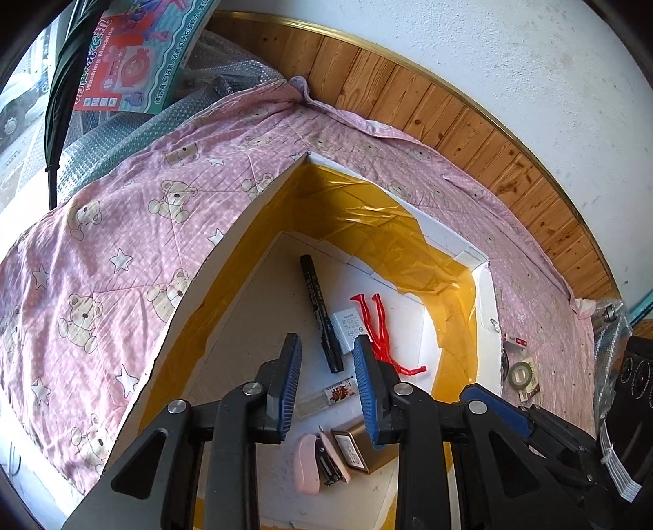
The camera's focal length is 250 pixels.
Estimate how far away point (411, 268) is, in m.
0.284
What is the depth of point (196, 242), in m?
0.256
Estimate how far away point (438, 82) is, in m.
0.396
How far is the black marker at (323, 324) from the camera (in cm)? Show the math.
Actual size ≈ 13.3 cm
Edge pixels: (302, 255), (339, 372)
Size in the image = √((339 - 302)² + (372 - 255)²) = 123 px
Distance from the camera = focal length × actual size / size in the image = 250 × 13.3 / 123 = 27.0 cm
